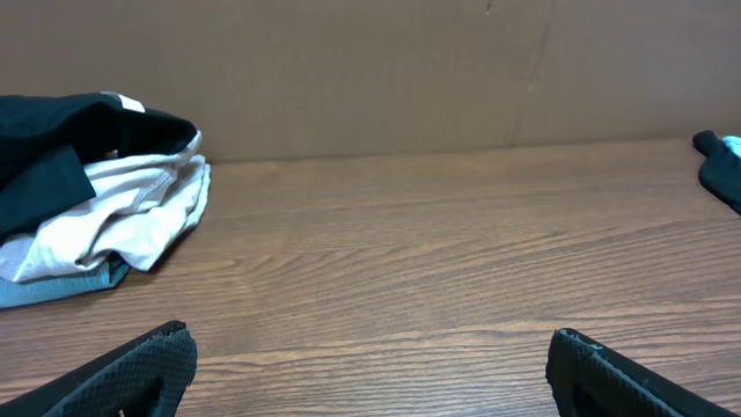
left/right shift for the black garment located at 60,131 ... left 27 centimeters
end effector approach offset of the black garment located at 60,131 ... 25 centimeters
